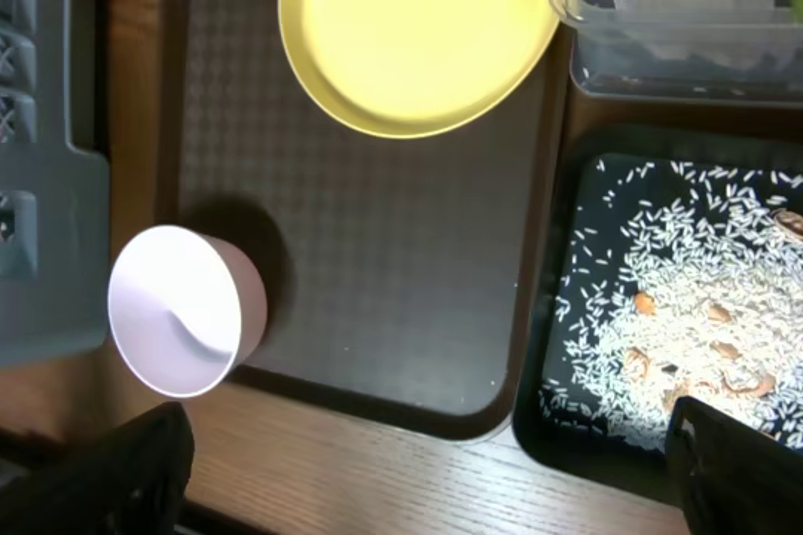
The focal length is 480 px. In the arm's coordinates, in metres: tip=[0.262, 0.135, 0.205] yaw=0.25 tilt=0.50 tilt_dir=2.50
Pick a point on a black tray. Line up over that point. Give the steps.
Black tray: pixel (570, 451)
Going straight down, the gripper lands at: (532, 309)
Offset right in the picture ≈ 0.023 m
Offset up in the picture ≈ -0.084 m
Picture right, in the arm's axes = (cos(yaw), sin(yaw)) = (cos(0.25), sin(0.25)) = (0.969, 0.247)
Picture up, in the arm's axes = (-sin(yaw), cos(yaw)) = (-0.247, 0.969)
Move = offset right * picture right + offset up * picture up = 0.023 * (0.969, 0.247) + (-0.084) * (-0.247, 0.969) = (0.043, -0.076) m
Goal = tip + move = (0.262, 0.135) + (0.043, -0.076) = (0.305, 0.059) m
Length of the move = sqrt(0.043^2 + (-0.076)^2) = 0.087 m
Lined up before the move (within 0.02 m)? 0.087 >= 0.02, so no
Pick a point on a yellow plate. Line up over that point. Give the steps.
Yellow plate: pixel (409, 64)
Going straight down, the gripper lands at: (532, 309)
Offset right in the picture ≈ -0.080 m
Offset up in the picture ≈ 0.153 m
Picture right, in the arm's axes = (cos(yaw), sin(yaw)) = (cos(0.25), sin(0.25)) = (0.969, 0.247)
Picture up, in the arm's axes = (-sin(yaw), cos(yaw)) = (-0.247, 0.969)
Move = offset right * picture right + offset up * picture up = -0.080 * (0.969, 0.247) + 0.153 * (-0.247, 0.969) = (-0.115, 0.128) m
Goal = tip + move = (0.262, 0.135) + (-0.115, 0.128) = (0.147, 0.263) m
Length of the move = sqrt((-0.115)^2 + 0.128^2) = 0.172 m
Lined up before the move (within 0.02 m)? 0.172 >= 0.02, so no
